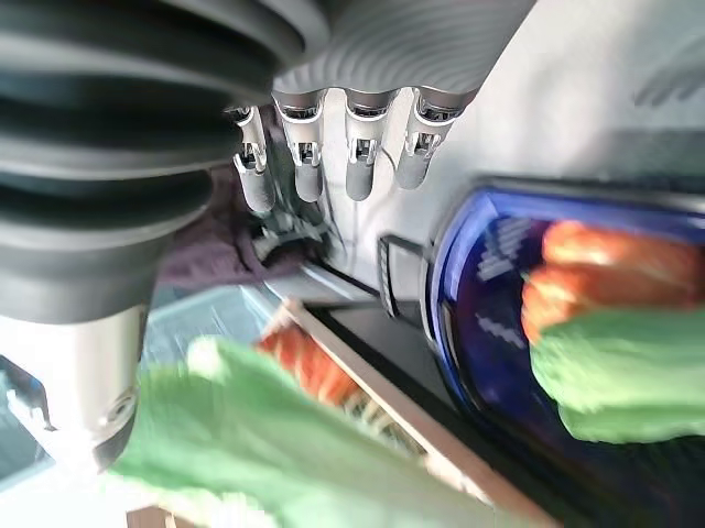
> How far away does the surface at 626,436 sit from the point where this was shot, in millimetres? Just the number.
272
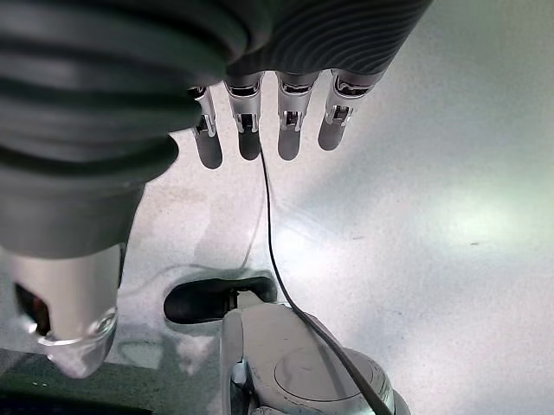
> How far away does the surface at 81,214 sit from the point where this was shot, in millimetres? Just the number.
56
